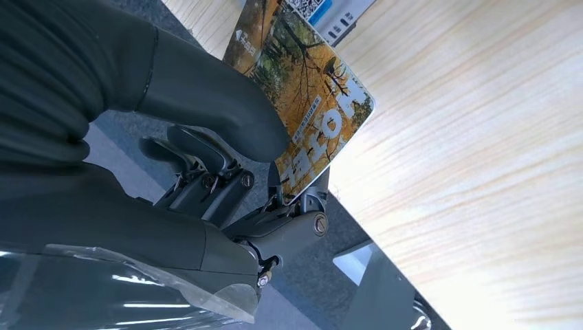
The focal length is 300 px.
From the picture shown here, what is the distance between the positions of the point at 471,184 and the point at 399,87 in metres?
0.078

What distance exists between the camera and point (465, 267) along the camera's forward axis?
0.218 meters

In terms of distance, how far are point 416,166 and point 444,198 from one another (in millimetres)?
31

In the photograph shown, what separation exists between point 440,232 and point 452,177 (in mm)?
47

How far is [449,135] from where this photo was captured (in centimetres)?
17.0

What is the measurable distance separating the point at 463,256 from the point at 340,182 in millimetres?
105

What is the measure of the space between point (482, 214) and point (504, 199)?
0.055ft

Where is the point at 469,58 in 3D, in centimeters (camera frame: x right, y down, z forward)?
(8.9, -5.6, 14.7)

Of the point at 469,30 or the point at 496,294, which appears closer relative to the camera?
the point at 469,30

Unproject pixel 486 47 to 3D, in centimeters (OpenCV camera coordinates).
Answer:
(9.5, -5.9, 14.3)

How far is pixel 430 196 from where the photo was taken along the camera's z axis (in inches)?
7.67

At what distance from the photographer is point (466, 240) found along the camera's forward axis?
205 millimetres

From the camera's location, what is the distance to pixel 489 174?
6.91 inches

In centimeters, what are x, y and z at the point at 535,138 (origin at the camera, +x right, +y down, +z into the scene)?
(13.2, -1.6, 15.7)

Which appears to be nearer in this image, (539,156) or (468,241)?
(539,156)

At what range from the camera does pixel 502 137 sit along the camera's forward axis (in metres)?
0.162

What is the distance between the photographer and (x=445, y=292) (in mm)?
237

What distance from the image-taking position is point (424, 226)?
0.686ft

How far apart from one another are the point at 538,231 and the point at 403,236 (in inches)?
3.19

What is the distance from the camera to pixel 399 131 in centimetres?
17.7

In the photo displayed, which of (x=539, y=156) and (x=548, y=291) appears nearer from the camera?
(x=539, y=156)
